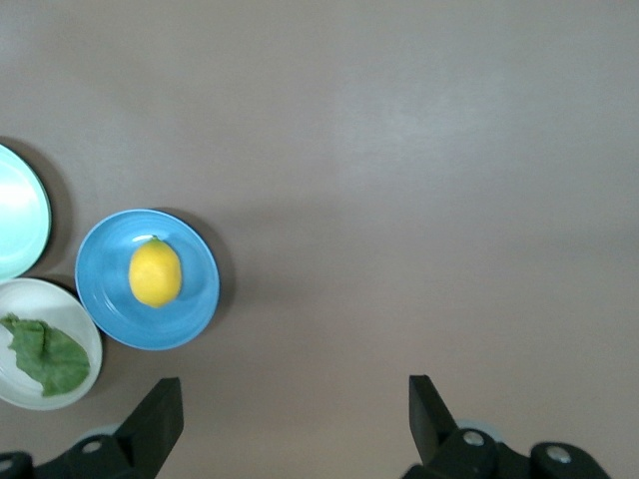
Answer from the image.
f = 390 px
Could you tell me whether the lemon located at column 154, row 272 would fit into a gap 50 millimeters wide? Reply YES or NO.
NO
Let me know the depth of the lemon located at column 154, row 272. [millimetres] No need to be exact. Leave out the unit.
478
